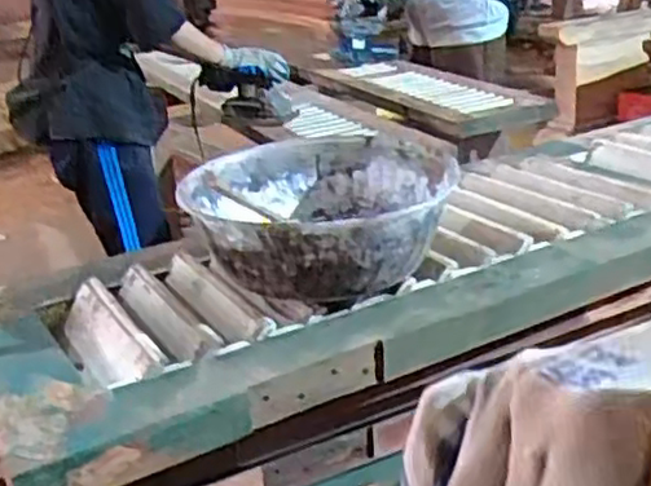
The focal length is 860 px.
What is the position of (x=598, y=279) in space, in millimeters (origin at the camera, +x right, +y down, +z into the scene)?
(215, 29, 680)

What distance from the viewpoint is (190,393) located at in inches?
21.35

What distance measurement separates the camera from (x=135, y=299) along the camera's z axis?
0.69m

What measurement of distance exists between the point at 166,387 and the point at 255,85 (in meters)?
1.47

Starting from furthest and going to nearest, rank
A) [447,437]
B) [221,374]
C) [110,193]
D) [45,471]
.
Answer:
1. [110,193]
2. [221,374]
3. [45,471]
4. [447,437]

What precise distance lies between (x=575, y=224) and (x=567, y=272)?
0.09 m

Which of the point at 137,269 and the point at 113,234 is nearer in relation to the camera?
the point at 137,269

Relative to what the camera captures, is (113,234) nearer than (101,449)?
No

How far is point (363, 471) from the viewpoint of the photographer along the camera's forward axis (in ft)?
2.39

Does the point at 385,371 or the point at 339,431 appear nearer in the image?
the point at 385,371

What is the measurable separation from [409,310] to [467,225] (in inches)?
5.78

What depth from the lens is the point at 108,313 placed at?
64.1 cm

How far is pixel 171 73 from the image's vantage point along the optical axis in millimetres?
2516

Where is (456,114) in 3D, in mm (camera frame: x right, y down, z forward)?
(292, -288, 1911)

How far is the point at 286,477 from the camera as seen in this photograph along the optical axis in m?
0.71

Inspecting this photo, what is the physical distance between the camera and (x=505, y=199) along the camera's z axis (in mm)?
815

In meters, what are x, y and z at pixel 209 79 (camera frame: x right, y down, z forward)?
(-0.268, -0.376, 1.960)

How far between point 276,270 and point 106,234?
4.587 feet

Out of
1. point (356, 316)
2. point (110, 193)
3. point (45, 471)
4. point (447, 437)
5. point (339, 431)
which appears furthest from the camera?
point (110, 193)

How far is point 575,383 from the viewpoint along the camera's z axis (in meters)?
0.27

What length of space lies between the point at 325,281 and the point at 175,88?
6.625 feet

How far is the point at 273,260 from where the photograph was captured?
1.939 feet

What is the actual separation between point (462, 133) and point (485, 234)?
3.919 feet
